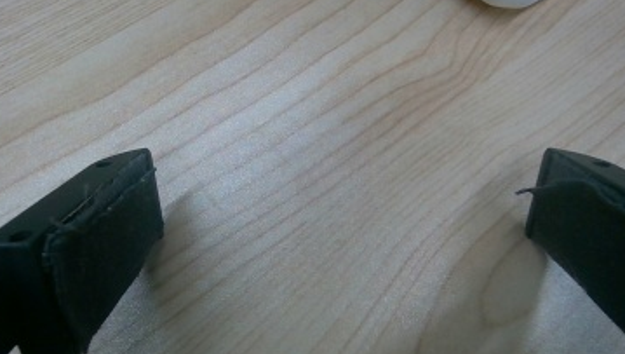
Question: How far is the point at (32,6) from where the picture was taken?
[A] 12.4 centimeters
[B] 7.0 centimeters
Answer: A

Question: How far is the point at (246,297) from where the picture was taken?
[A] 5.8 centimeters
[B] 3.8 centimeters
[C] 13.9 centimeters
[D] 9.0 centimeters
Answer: D

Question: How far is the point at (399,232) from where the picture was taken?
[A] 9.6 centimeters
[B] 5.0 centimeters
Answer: A

